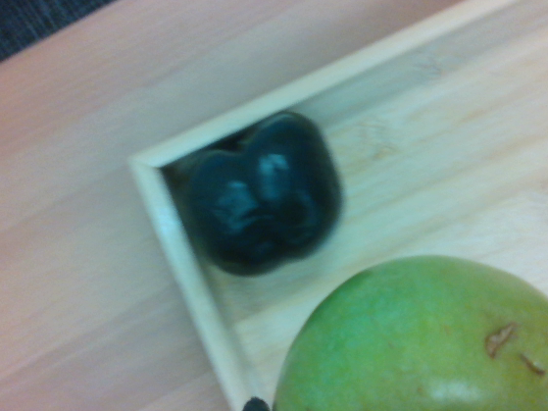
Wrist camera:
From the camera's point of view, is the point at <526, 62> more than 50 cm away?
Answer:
no
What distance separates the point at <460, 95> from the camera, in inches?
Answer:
10 in
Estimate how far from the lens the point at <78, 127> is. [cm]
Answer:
27 cm
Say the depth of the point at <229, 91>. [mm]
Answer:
273 mm
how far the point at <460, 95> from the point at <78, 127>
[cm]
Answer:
17 cm
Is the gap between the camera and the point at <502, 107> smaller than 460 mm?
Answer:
yes
